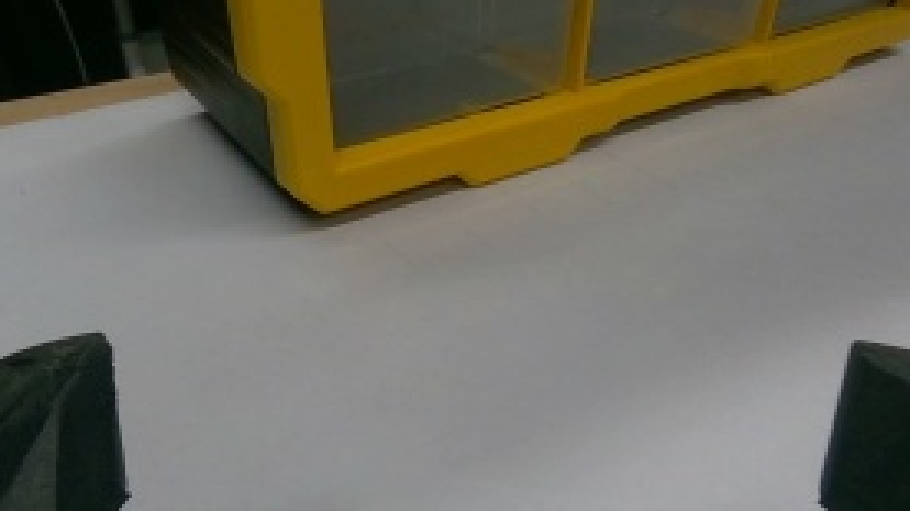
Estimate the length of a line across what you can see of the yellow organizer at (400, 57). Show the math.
Real size: about 34.0 cm
Opposite edges: (176, 70), (839, 70)
Apparent size = 839 - 176 = 663 px
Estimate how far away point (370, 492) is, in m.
0.172
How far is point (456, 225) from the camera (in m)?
0.272
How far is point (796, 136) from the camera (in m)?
0.330
